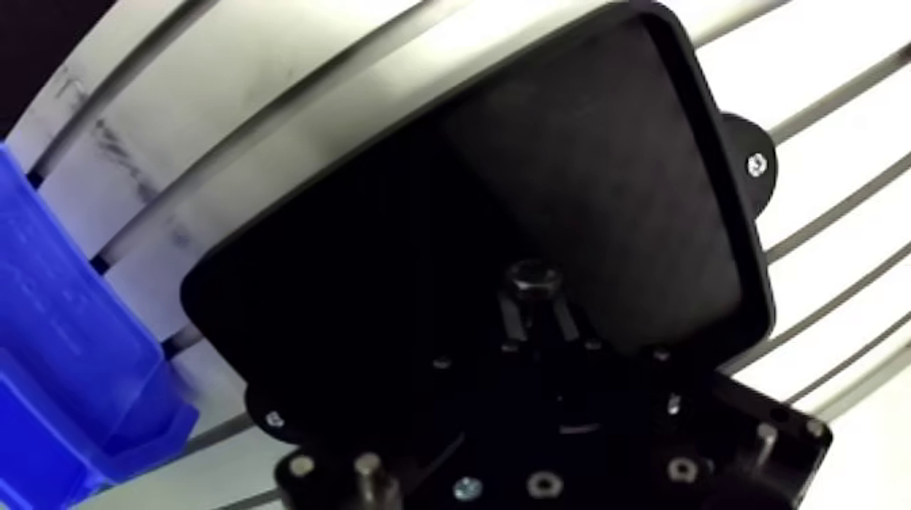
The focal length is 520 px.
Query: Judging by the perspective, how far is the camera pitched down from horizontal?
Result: 64 deg
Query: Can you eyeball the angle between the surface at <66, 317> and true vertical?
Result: 2 deg
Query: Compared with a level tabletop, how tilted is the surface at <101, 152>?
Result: 0 deg
